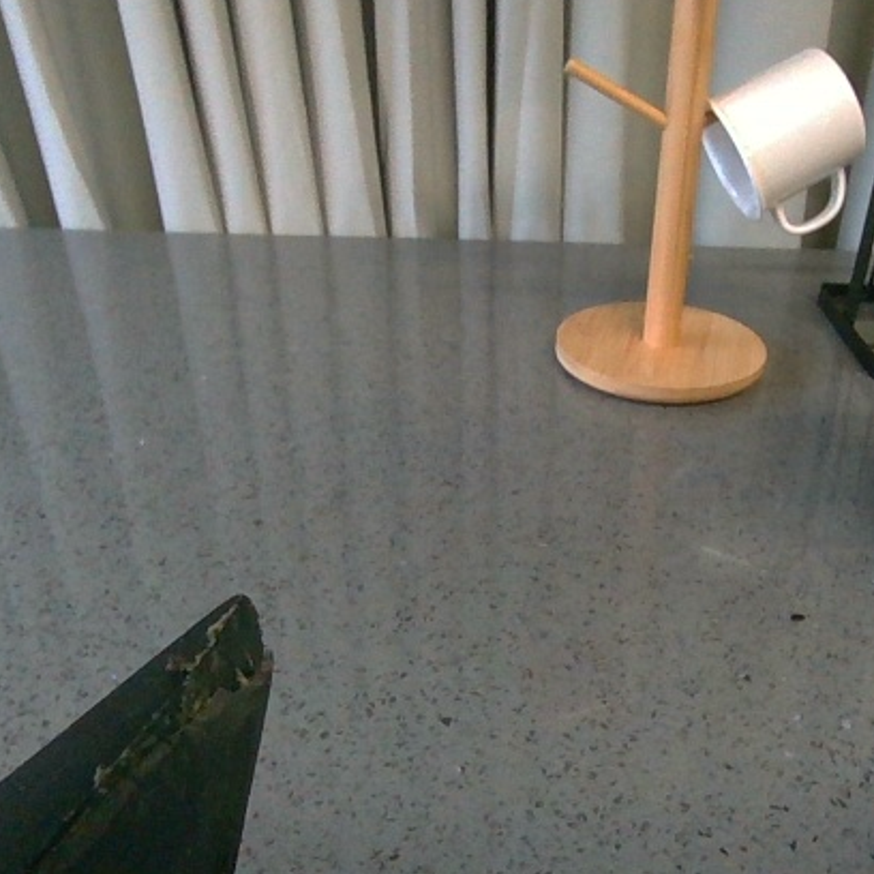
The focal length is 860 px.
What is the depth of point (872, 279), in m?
0.60
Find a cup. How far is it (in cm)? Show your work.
Pixel: (789, 131)
Edges: (724, 183), (862, 114)
Apparent size = sqrt((862 - 724)^2 + (183 - 114)^2) = 154 px
Actual size: about 8.4 cm
Distance = focal length * actual size / apparent size = 860 * 8.4 / 154 = 46.9 cm
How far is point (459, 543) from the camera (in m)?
0.36
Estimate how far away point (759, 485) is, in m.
0.41
